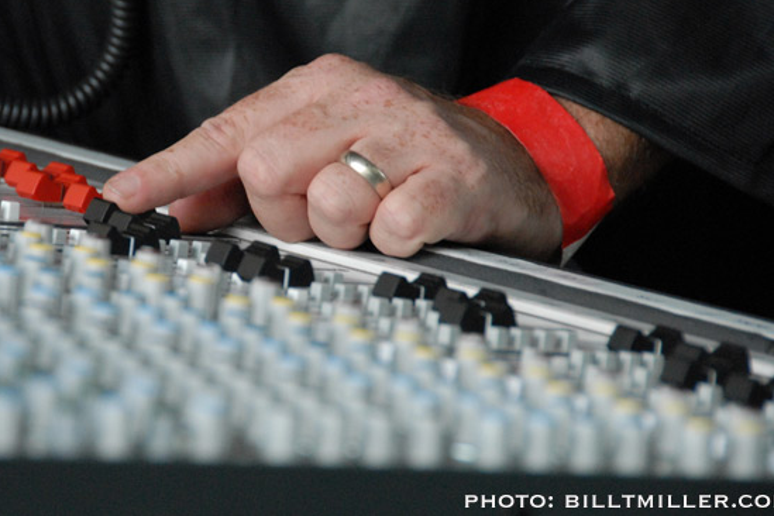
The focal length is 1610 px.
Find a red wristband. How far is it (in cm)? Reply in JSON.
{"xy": [553, 151], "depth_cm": 57.5}
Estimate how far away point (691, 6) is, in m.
0.578
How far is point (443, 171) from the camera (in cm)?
50.9
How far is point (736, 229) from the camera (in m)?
0.745
